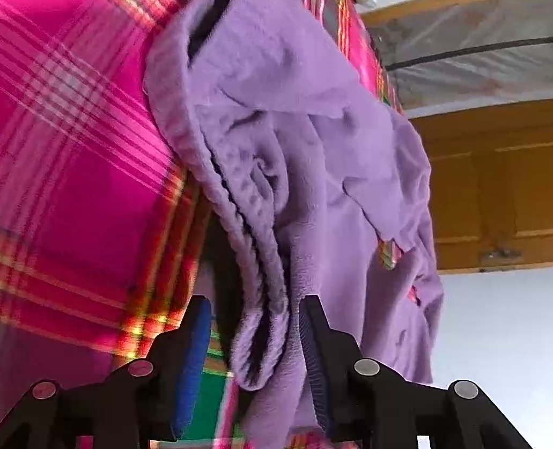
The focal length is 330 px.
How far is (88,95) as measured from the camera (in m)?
0.108

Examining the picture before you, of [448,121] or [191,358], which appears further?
[448,121]

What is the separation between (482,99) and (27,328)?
2152 mm

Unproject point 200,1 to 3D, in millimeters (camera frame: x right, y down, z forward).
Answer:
(-35, -106, 130)

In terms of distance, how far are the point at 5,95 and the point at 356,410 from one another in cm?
14.5

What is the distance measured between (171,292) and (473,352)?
149.2cm

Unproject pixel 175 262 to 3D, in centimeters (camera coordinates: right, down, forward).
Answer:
(-4.4, 1.7, 14.0)

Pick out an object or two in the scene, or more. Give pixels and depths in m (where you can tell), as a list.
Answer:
- wooden door (546, 183)
- purple fleece garment (289, 130): 0.178 m

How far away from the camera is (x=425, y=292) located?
20.55 inches

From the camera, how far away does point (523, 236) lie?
1.088m

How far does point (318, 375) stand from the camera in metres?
0.088

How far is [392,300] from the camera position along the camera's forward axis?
0.292m

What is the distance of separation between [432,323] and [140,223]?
58.1 cm

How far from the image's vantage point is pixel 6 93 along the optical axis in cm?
7.9

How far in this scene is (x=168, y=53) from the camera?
122mm

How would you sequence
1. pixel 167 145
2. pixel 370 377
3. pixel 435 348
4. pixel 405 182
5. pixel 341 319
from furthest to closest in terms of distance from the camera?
pixel 435 348
pixel 405 182
pixel 341 319
pixel 167 145
pixel 370 377

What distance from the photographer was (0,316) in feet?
0.249

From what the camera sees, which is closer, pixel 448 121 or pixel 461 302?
pixel 461 302
